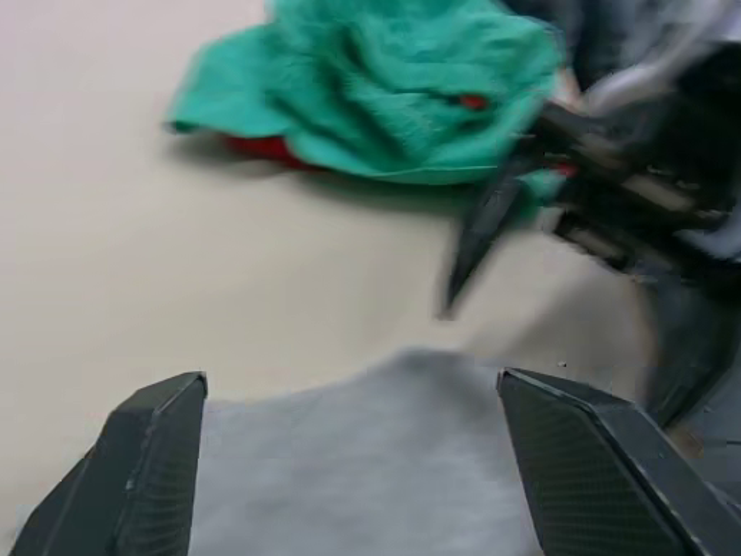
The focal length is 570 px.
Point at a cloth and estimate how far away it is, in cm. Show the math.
Pixel: (371, 86)
Endpoints: (181, 92), (552, 92)
Span in the image = 552 - 181 = 371 px
True span ~ 23.1 cm
Depth = focal length * true span / span in the image = 570 * 23.1 / 371 = 35.5 cm
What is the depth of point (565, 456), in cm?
7.8
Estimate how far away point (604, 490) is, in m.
0.069
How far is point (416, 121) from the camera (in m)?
0.326
